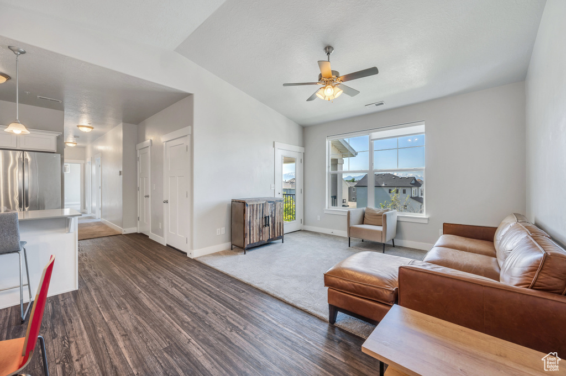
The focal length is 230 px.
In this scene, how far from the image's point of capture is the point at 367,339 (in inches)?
39.6

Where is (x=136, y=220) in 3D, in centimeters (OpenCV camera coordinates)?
(-366, 82, 580)

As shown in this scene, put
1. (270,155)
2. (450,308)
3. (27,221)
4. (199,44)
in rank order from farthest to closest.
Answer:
(270,155) → (199,44) → (27,221) → (450,308)

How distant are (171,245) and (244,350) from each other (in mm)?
3288

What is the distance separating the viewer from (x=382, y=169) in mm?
4848

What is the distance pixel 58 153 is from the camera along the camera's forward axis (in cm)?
447

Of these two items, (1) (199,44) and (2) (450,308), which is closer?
(2) (450,308)

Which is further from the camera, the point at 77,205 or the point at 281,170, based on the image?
the point at 77,205

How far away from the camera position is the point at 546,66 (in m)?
2.16

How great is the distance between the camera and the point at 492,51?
9.30 feet

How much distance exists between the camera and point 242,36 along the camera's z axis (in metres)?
3.08

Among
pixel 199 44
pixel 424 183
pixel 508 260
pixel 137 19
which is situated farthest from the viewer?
pixel 424 183

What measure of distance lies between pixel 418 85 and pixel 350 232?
273cm

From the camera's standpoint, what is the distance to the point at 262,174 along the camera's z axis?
4992mm

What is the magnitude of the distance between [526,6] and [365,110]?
2.58 m

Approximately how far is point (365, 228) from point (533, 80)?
9.54 ft

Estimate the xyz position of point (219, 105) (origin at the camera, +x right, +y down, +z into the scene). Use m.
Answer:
(-1.15, -1.49, 4.17)

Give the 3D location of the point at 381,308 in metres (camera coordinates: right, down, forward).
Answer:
(0.72, 0.89, 1.71)

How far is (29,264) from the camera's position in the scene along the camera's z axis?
2.38 metres

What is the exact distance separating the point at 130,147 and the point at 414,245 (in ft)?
22.0

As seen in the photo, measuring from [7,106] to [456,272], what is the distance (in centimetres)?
669

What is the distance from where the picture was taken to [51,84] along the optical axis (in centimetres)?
341

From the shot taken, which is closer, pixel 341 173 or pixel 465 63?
pixel 465 63
